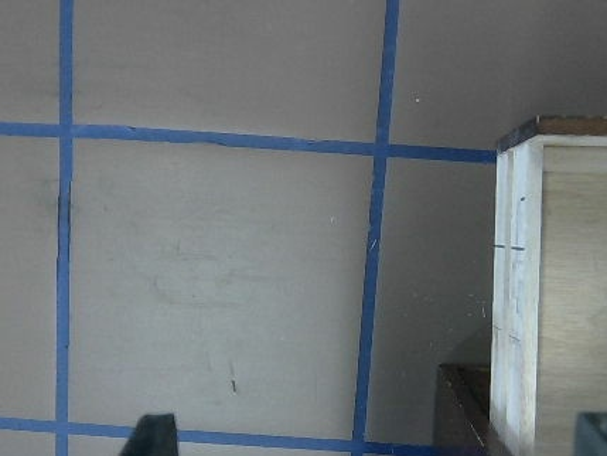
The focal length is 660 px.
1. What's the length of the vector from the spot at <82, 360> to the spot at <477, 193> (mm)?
336 mm
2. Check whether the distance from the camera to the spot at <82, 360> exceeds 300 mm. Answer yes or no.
Yes
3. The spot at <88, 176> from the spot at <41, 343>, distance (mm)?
138 mm
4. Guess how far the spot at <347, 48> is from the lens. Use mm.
497 mm
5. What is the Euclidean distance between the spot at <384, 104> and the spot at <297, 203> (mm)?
99 mm
